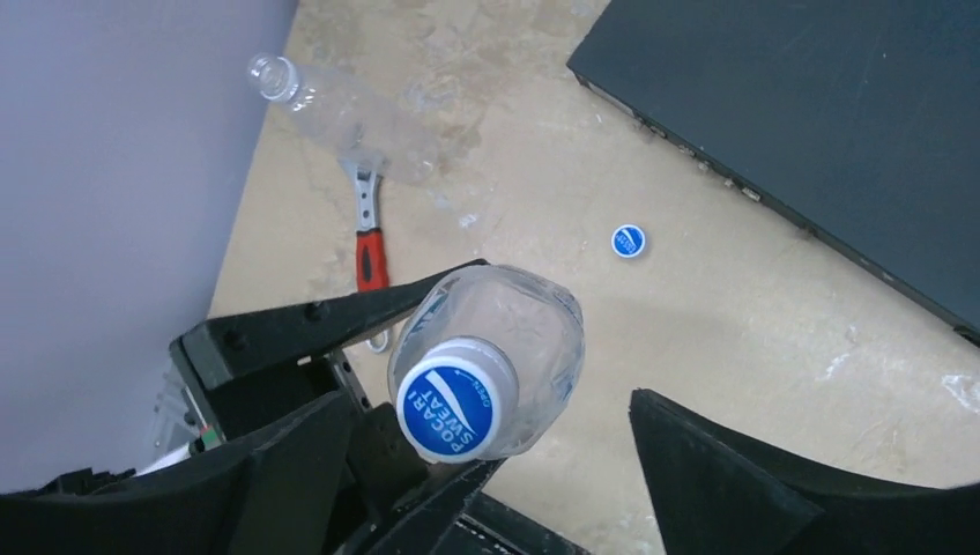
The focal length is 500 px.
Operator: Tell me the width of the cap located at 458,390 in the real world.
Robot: 3.4cm
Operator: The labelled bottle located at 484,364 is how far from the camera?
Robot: 13.1cm
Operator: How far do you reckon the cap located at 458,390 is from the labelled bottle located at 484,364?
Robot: 0.9cm
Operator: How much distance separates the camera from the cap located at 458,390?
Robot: 12.8cm
